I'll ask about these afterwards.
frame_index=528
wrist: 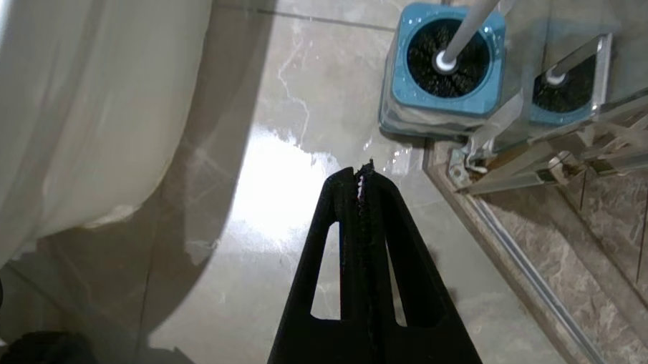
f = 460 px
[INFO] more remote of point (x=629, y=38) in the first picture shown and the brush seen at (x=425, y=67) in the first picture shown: The brush seen at (x=425, y=67) in the first picture shown
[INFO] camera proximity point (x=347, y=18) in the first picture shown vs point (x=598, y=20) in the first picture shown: Point (x=598, y=20) in the first picture shown
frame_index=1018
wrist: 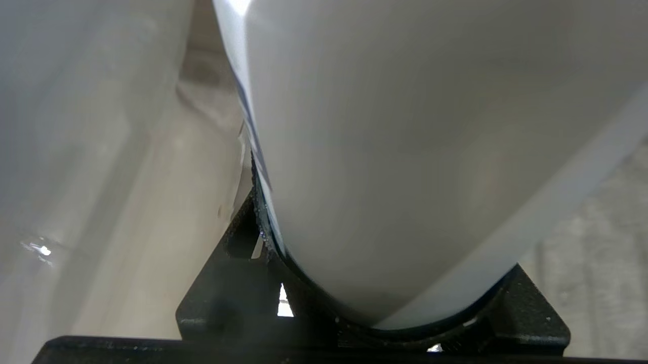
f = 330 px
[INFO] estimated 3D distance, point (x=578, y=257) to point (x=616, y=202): 4.6 in
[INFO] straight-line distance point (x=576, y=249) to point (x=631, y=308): 3.8 in
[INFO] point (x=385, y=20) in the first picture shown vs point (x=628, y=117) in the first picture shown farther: Point (x=385, y=20) in the first picture shown
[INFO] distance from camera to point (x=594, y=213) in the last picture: 18.4 in
